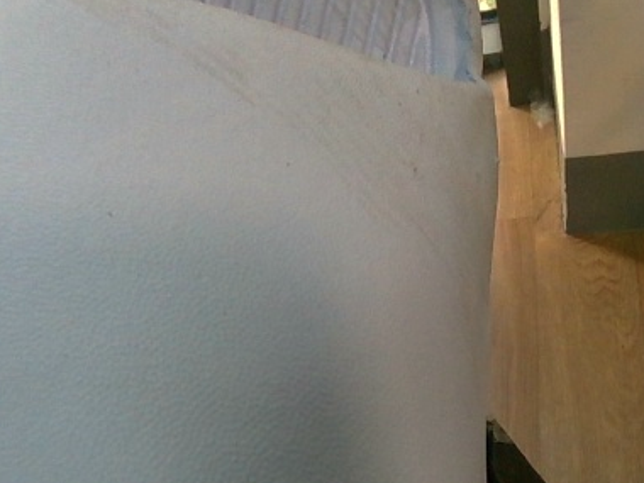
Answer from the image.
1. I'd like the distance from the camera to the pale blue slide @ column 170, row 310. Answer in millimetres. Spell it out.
Sixty-three millimetres.
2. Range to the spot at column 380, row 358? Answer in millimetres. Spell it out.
Sixty-six millimetres.
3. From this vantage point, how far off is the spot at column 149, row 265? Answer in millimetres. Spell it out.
Sixty-four millimetres.
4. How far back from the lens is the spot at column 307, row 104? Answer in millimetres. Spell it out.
Seventy-five millimetres.
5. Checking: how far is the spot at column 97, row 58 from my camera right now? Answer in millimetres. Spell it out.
Seventy-five millimetres.
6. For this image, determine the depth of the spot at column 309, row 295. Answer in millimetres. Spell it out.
Sixty-five millimetres.
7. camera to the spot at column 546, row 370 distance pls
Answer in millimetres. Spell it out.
Six hundred sixty millimetres.
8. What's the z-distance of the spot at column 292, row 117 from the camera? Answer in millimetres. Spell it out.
Seventy-four millimetres.
